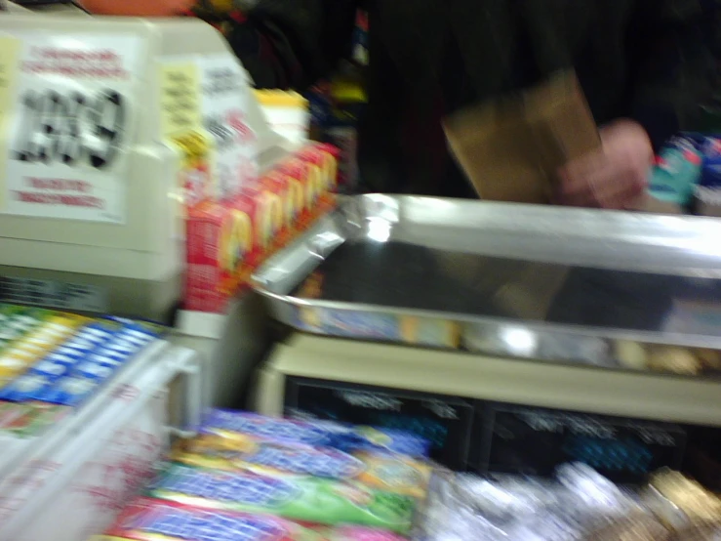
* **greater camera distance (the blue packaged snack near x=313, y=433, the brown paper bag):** The brown paper bag.
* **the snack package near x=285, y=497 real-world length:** 16.3 cm.
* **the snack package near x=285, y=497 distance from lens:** 64.6 cm.
